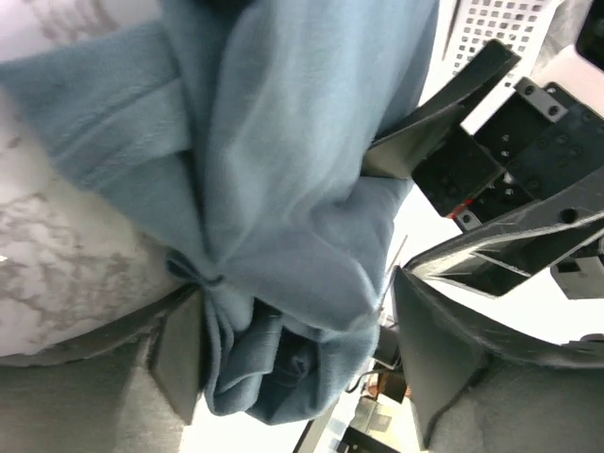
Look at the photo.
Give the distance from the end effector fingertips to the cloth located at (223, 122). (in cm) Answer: 8 cm
